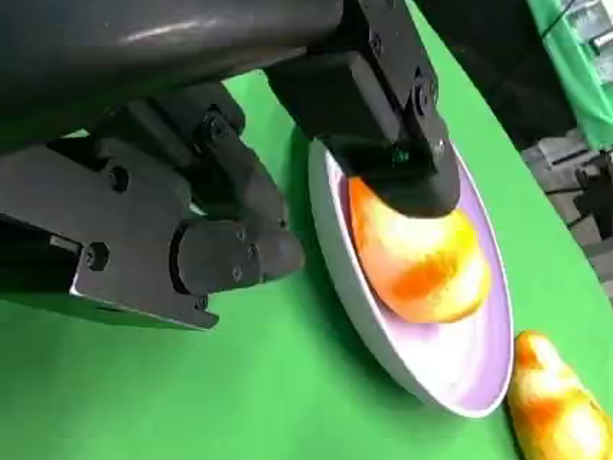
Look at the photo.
[request] Does the camera see the plated bun @ x=421, y=257 at a greater distance than the plate @ x=462, y=365?
[reply] Nope
[request] Does the camera see the loose bun @ x=558, y=424 at a greater distance than the spot at x=534, y=153?
[reply] Nope
[request] Does the camera see the spot at x=43, y=387 at a greater distance than the spot at x=522, y=349?
[reply] Nope
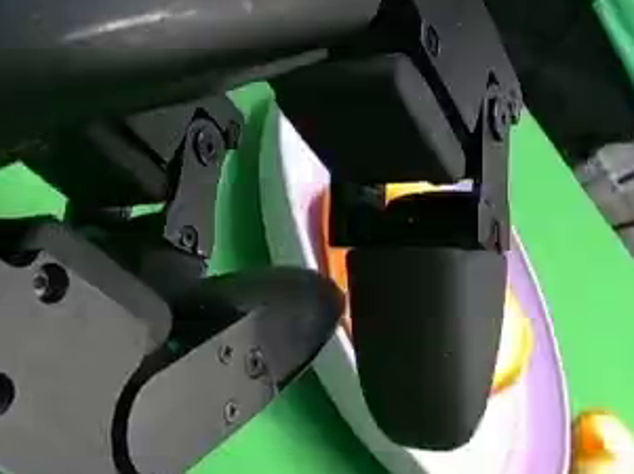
[request] Does the camera see the spot at x=373, y=435 at a greater distance than the spot at x=110, y=373?
[reply] Yep
[request] Does the camera see the spot at x=592, y=373 at a greater distance than the spot at x=70, y=344?
[reply] Yep
[request] Does the camera see the spot at x=580, y=426 at a greater distance than the spot at x=104, y=352?
[reply] Yep
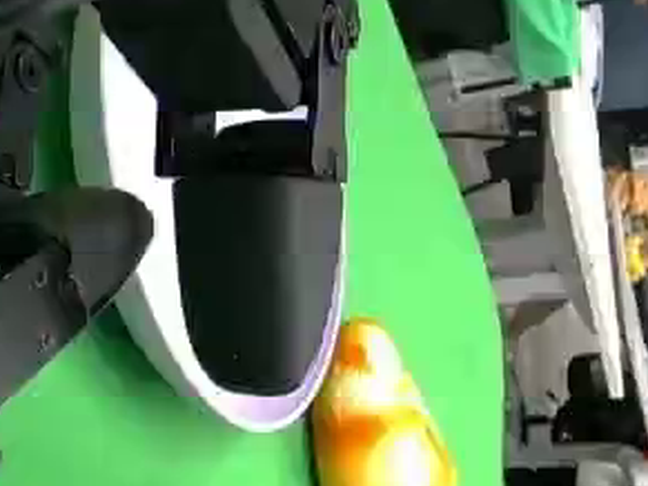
[request] Does the camera see the spot at x=366, y=47 at a greater distance than the spot at x=119, y=183?
[reply] Yep
[request] Does the camera see the spot at x=522, y=250 at a greater distance than the spot at x=457, y=371?
[reply] Yep
[request] Does the camera see the spot at x=488, y=478 at a greater distance than the spot at x=470, y=32?
[reply] Nope
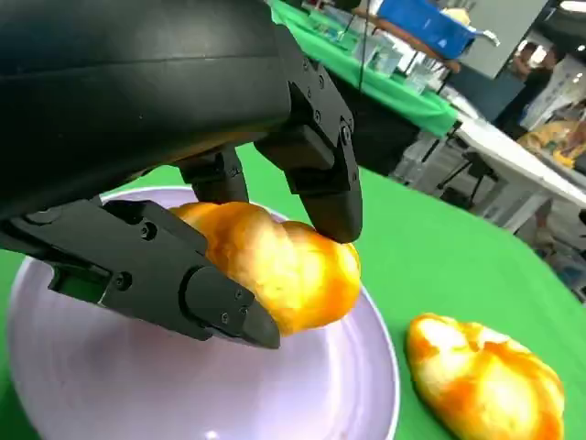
[request] Does the camera see the spot at x=189, y=275 at a greater distance than the loose bread @ x=484, y=379?
[reply] Nope
[request] Does the camera see the blue bin @ x=429, y=17 at a greater distance than the spot at x=25, y=390?
[reply] Yep
[request] Does the camera see the spot at x=320, y=177 at a greater distance than the spot at x=365, y=89?
[reply] Nope
